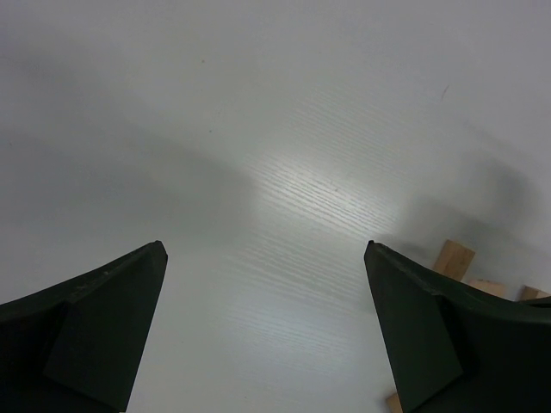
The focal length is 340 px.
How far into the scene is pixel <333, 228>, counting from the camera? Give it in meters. Roughly 0.303 m.
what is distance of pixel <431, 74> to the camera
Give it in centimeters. Its depth is about 29.9 cm.
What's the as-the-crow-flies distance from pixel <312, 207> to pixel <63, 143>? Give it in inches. I get 7.9 in.
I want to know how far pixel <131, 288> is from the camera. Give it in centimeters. About 11.4 cm from the camera.
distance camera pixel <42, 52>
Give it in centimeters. It's about 23.4 cm away.
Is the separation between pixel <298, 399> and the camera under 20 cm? no
